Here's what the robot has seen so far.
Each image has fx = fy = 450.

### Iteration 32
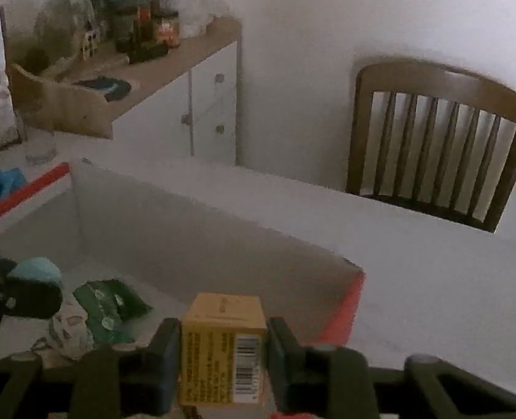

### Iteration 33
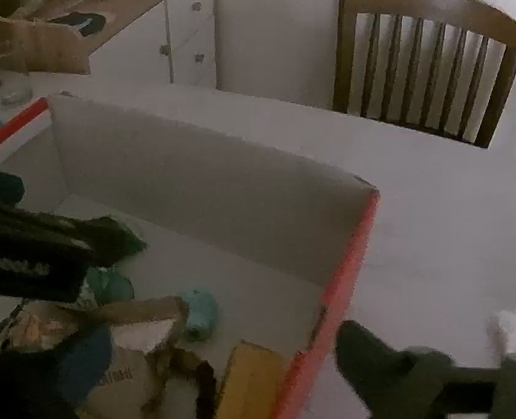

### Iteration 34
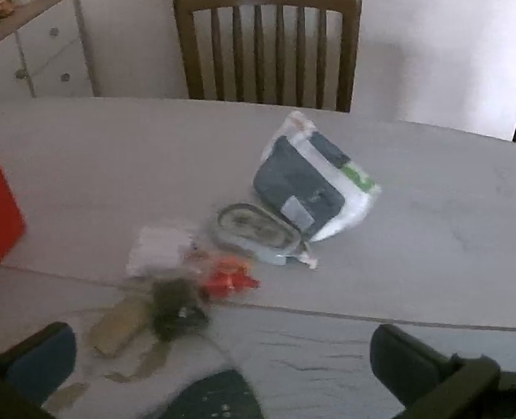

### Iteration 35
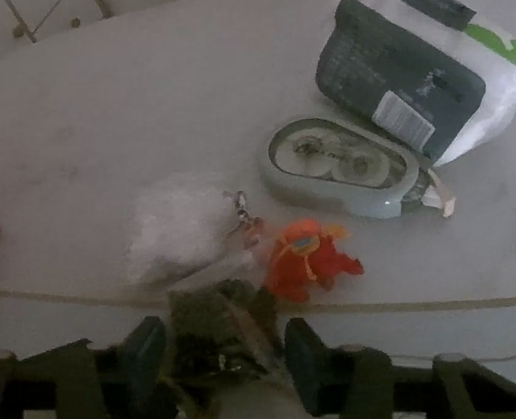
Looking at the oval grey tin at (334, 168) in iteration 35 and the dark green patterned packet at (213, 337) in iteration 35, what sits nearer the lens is the dark green patterned packet.
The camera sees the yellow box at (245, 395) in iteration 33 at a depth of 23.9 cm.
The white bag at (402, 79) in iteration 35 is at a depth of 19.8 cm.
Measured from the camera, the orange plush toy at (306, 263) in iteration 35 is 17.9 cm away.
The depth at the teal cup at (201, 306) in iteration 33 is 30.3 cm.
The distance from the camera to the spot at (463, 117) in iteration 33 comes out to 105.0 cm.
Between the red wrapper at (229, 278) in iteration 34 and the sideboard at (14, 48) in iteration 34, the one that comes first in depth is the red wrapper.
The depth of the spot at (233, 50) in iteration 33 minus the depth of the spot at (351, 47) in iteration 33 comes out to 19.5 cm.
